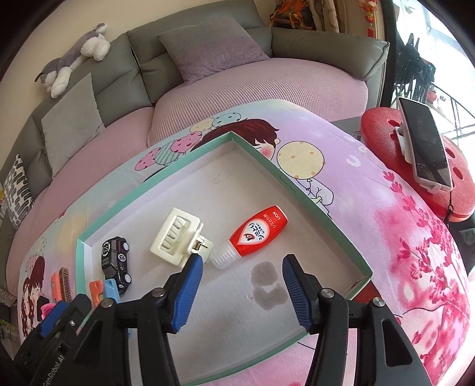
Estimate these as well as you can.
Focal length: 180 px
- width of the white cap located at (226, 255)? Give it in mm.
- Around 17mm across.
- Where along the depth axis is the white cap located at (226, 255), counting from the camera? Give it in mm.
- About 151mm.
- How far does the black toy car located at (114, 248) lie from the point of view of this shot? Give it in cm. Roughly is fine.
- Roughly 18cm from the viewpoint.
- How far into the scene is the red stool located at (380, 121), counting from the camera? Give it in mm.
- The red stool located at (380, 121) sits about 245mm away.
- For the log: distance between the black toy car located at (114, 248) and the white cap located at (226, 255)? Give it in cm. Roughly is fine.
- Approximately 14cm.
